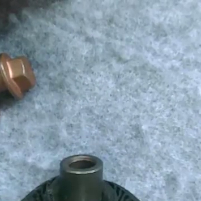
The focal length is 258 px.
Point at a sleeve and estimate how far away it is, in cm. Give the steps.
Position in the image: (80, 193)
Edge pixels: (52, 198), (103, 198)
Apparent size = 103 - 52 = 51 px
Physical size: about 2.2 cm
Depth = focal length * physical size / apparent size = 258 * 2.2 / 51 = 11.1 cm
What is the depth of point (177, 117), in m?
0.133
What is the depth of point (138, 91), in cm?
13.3
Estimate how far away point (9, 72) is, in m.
0.117
